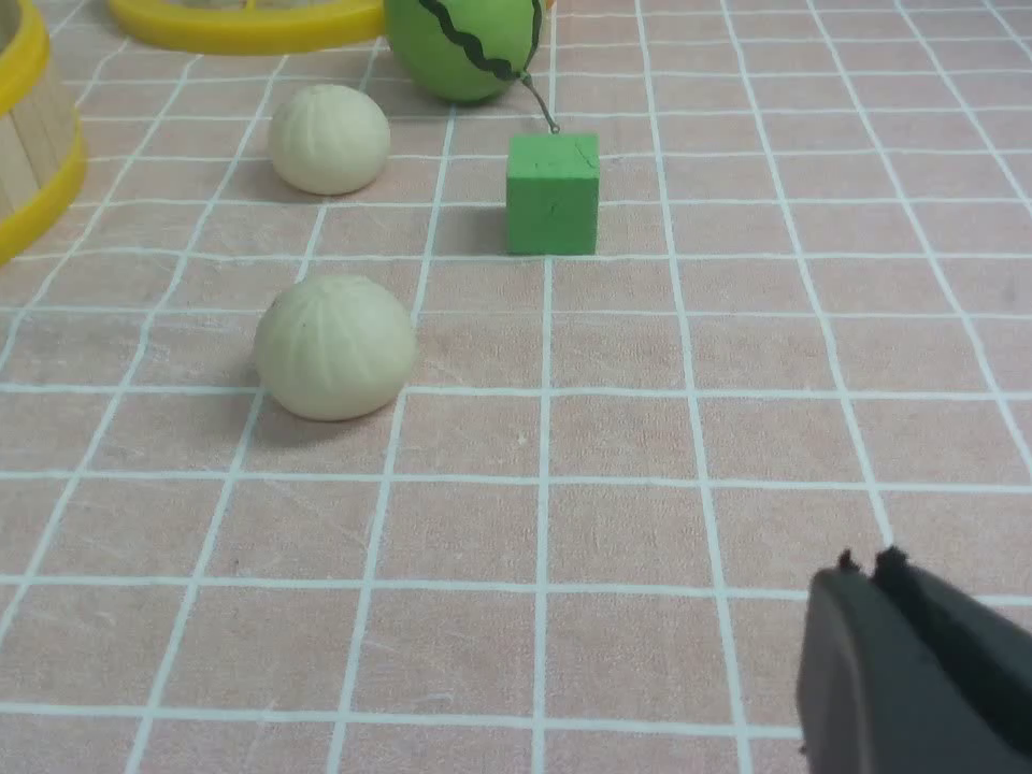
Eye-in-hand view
Prompt: How far should the jaws open to grab the green cube at pixel [553, 194], in centimeters? Leave out the unit.
Response: 4

Prompt: Point to a green ball, then give the depth in centimeters.
Response: [462, 44], 45 centimetres

